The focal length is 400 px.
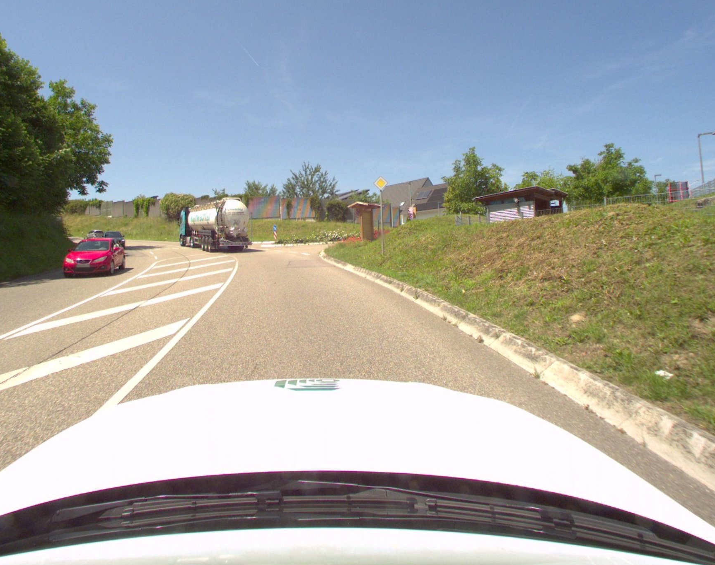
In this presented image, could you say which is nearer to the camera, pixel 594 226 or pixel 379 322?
pixel 379 322

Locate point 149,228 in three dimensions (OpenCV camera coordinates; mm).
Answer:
(-35040, -8716, 62548)

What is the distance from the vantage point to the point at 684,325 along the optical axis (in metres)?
4.26

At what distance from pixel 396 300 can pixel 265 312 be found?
8.82ft

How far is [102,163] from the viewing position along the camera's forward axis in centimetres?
3198

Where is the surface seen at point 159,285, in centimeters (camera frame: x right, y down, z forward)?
(-577, 12, 1108)

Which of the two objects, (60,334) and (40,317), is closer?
(60,334)

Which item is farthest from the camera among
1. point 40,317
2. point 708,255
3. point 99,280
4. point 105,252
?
point 105,252

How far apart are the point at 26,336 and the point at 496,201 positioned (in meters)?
20.8

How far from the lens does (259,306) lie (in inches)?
309

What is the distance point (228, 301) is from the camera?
8414mm

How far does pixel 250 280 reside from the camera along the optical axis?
1190cm

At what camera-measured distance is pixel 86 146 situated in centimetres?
3023

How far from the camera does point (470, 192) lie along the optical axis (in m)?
35.6

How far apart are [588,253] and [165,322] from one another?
6859 mm

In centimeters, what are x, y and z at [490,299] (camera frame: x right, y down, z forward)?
(205, 23, 686)

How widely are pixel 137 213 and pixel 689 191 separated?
3197 inches

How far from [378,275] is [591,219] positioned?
525cm

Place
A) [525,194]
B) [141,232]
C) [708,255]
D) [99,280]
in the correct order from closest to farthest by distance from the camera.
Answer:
[708,255]
[99,280]
[525,194]
[141,232]

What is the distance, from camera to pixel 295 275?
1309cm

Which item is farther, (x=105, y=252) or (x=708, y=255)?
(x=105, y=252)

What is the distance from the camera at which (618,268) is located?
5.77m

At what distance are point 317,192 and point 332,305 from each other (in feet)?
161
